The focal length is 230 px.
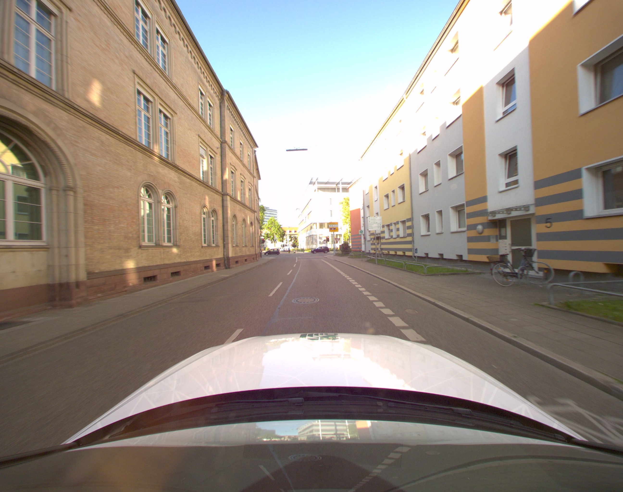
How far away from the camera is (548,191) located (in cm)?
722

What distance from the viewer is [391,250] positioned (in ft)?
68.9

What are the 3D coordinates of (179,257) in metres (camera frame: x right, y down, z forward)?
(-7.19, 0.70, 12.33)

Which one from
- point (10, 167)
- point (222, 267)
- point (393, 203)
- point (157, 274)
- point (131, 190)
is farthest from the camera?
point (393, 203)

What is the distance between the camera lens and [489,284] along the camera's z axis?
7.51 m

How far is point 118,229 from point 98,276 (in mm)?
1861

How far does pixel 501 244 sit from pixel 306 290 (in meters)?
8.33

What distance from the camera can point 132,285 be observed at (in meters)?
8.90

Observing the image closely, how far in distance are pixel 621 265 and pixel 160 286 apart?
49.6 ft

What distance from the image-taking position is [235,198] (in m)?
20.4

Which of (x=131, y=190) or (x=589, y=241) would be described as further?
(x=131, y=190)

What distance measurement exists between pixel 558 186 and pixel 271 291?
944 cm

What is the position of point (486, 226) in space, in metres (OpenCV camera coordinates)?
(7.19, -0.77, 9.81)

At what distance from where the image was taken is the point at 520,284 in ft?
23.4

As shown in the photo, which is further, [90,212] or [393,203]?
[393,203]

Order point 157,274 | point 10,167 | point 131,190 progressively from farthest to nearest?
point 157,274 > point 131,190 > point 10,167

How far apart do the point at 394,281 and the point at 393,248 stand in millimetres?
11801

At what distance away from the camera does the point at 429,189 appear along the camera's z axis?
14.4 metres

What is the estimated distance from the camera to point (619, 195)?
5.85 meters

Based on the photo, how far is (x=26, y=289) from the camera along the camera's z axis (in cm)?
605

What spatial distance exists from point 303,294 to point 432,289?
13.3 feet

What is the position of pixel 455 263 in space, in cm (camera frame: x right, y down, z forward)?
(738, 99, 1235)

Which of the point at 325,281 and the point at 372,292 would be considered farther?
the point at 325,281
